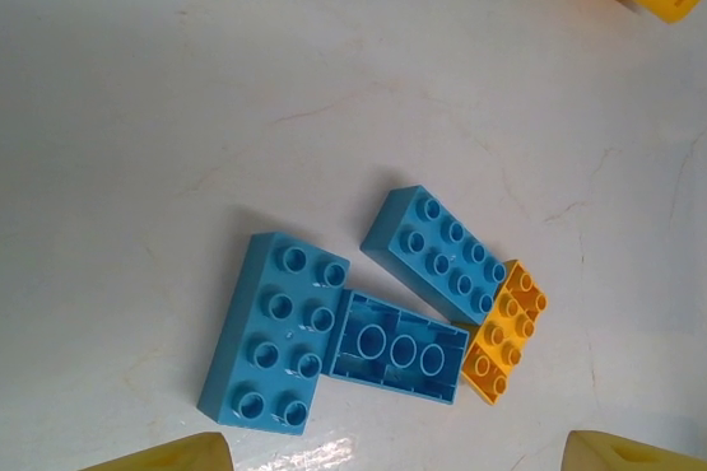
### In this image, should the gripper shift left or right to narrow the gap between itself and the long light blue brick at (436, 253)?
right

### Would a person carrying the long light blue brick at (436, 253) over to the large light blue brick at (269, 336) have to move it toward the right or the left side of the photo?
left

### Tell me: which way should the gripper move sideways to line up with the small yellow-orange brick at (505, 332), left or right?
right

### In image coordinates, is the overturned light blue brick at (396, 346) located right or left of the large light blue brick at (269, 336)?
right

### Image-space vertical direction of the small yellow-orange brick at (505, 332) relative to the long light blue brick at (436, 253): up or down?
down

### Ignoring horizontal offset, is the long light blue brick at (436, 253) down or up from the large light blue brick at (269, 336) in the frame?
up

